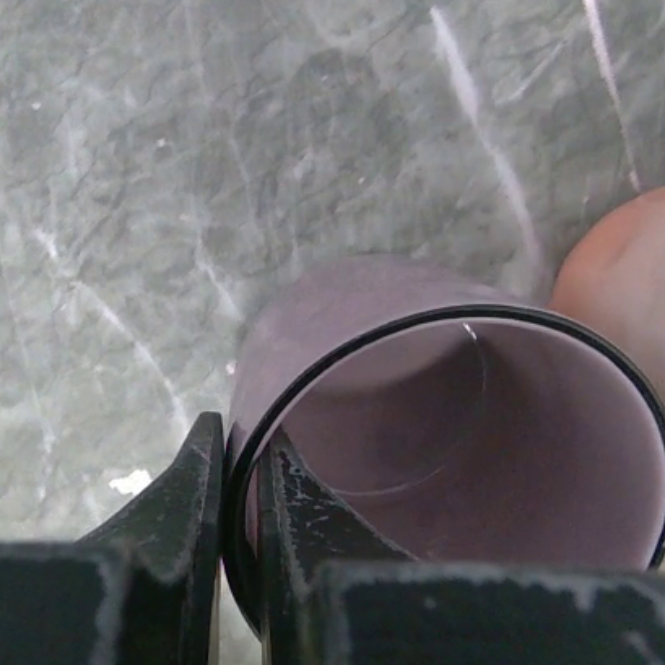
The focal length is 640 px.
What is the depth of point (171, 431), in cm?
21.2
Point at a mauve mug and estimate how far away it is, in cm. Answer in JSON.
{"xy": [467, 417], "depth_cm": 19.8}
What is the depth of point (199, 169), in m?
0.19
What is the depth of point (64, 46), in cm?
18.0
